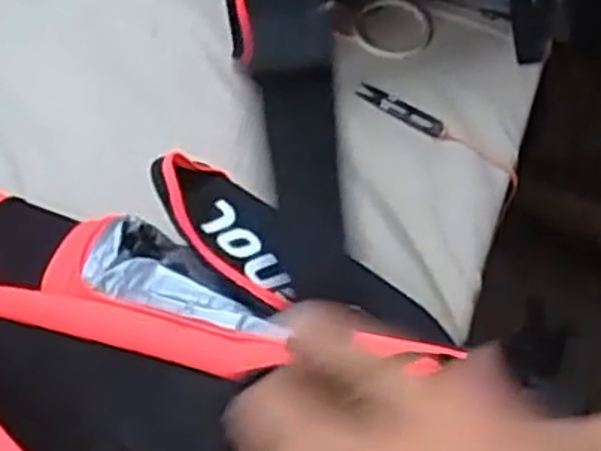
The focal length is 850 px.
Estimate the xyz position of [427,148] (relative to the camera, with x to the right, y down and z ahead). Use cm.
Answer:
(12.6, -7.6, 84.0)

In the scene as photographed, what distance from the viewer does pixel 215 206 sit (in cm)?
71.8

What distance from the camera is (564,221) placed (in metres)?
1.452

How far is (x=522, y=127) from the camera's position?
0.853 m

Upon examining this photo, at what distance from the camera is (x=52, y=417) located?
0.630 m

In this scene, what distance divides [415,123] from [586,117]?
0.735m

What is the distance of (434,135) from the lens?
2.782 ft

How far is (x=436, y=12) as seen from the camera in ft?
3.055

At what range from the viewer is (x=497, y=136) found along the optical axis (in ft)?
2.780

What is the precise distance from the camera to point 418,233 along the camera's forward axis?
30.93 inches

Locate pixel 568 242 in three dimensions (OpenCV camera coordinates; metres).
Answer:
(0.455, 0.029, 1.425)

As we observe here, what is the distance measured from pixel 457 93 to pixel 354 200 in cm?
17.7

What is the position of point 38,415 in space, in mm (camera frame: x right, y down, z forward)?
(-193, 141, 635)

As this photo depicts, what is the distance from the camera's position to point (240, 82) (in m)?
0.879

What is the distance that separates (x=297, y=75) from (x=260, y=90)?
0.155ft
